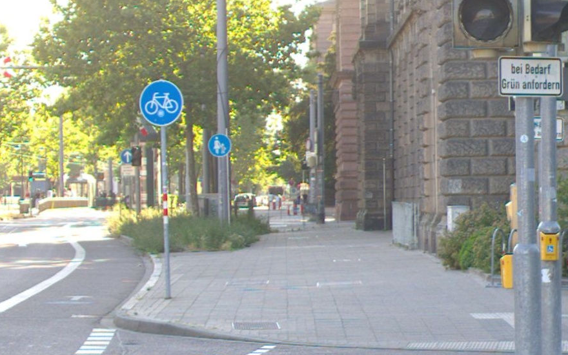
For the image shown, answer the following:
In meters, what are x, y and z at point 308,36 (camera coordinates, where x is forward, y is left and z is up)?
(71.48, -0.81, 4.50)

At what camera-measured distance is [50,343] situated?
2280 centimetres

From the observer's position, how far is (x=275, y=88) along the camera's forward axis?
240ft

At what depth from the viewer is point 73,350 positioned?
21865mm

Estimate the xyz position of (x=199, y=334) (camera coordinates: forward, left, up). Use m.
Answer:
(23.72, 0.91, -1.67)

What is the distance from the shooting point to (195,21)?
70.3 m

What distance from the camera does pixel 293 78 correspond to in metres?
74.4

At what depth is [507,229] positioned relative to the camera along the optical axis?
32.8 m

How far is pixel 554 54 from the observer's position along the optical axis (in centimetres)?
1263

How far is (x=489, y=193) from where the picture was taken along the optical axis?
130 feet

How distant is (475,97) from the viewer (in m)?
39.7

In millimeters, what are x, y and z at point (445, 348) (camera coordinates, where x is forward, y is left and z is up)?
(21921, -1603, -1692)
